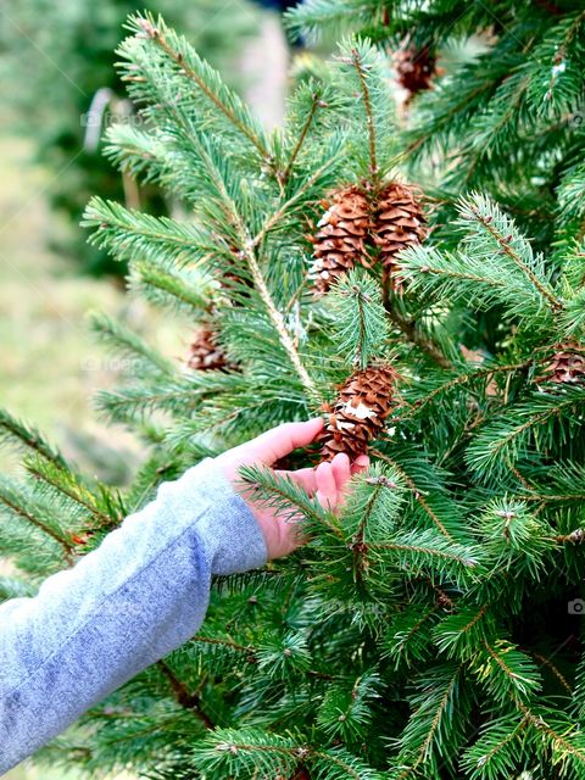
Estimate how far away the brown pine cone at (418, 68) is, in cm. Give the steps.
Edges: (411, 43), (411, 99)
Real size ≈ 8.9 cm
Apparent size = 99 − 43 = 56 px
Focal length ≈ 990 px
Depth = focal length × real size ÷ apparent size = 990 × 8.9 ÷ 56 = 157.3 cm
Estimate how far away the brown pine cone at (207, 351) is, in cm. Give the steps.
Edges: (207, 325), (207, 371)
Real size ≈ 7.0 cm
Apparent size = 371 − 325 = 46 px
Depth = focal length × real size ÷ apparent size = 990 × 7.0 ÷ 46 = 150.7 cm
